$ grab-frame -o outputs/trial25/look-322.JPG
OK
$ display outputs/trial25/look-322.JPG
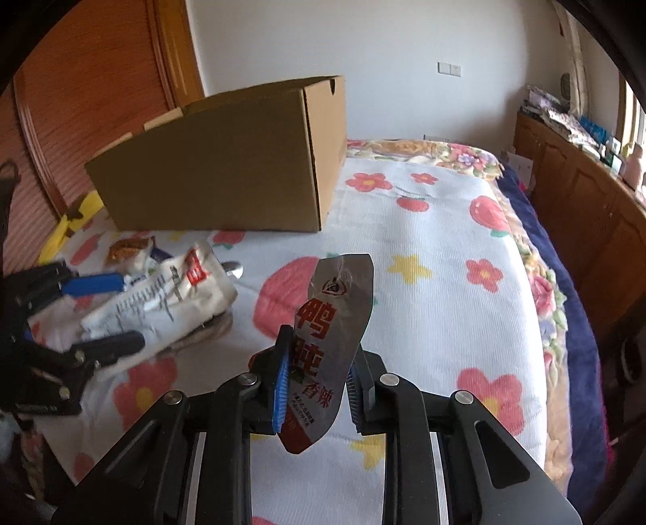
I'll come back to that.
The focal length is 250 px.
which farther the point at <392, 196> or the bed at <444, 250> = point at <392, 196>
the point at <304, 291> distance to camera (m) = 0.171
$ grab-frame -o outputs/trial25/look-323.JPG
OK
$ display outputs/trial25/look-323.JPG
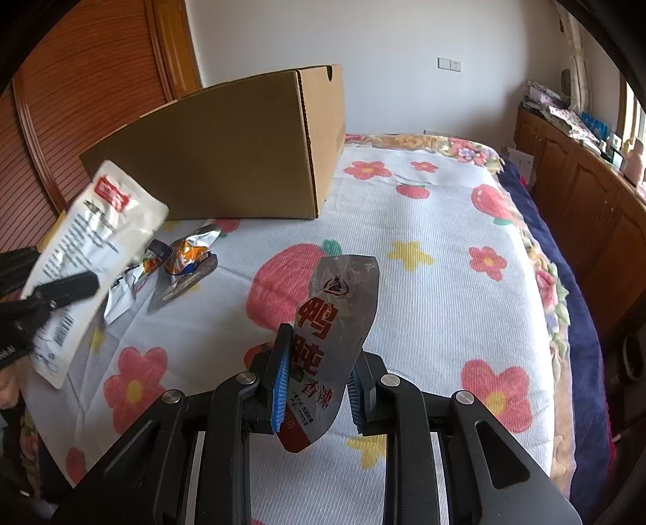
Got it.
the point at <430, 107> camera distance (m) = 1.362
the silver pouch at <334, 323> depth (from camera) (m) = 0.096
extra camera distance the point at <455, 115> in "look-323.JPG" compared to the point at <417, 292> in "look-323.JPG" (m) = 1.197
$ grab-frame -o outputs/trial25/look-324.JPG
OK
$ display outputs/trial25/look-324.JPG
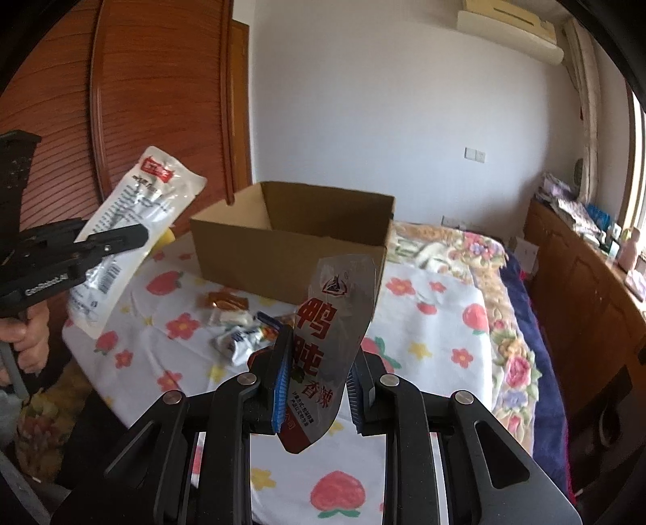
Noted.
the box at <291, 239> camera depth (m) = 0.303
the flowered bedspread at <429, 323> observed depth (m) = 0.337
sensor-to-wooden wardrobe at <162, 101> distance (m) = 0.665
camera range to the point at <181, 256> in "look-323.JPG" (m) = 0.169
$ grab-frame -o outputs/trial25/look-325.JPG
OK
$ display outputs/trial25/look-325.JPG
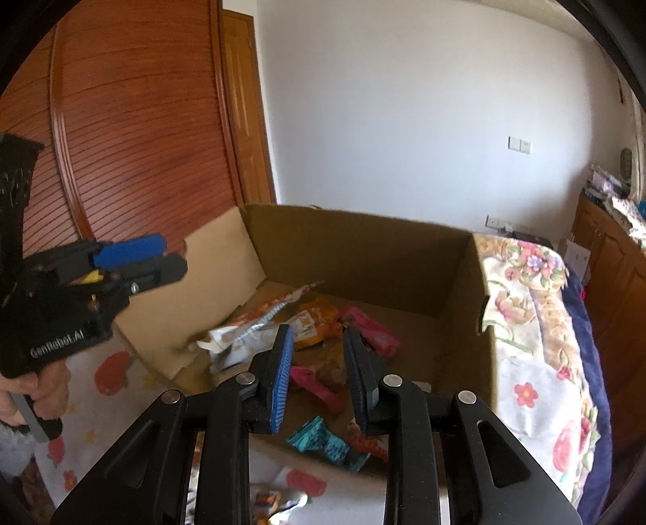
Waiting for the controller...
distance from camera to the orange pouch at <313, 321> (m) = 0.278
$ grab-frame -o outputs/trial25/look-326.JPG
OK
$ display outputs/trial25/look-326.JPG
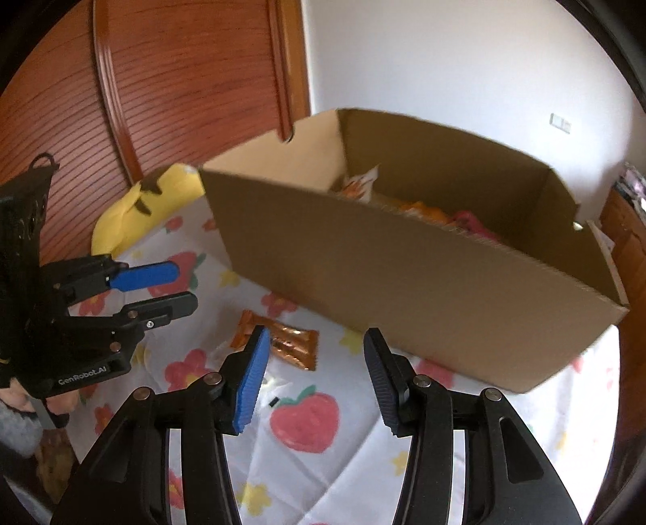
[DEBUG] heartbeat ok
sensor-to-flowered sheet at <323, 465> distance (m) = 0.124
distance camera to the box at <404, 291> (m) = 0.132
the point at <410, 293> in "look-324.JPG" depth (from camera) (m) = 0.399
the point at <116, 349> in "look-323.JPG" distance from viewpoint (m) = 0.132
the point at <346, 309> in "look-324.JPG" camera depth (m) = 0.094
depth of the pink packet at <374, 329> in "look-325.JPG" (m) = 0.241
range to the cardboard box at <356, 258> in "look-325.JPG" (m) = 0.289
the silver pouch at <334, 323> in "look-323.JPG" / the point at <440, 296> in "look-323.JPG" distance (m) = 0.082
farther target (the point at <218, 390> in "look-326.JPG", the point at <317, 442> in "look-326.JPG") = point at <317, 442> in "look-326.JPG"
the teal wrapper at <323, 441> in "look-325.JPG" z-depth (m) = 0.162
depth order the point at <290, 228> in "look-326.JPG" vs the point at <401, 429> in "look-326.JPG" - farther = point at <290, 228> in "look-326.JPG"
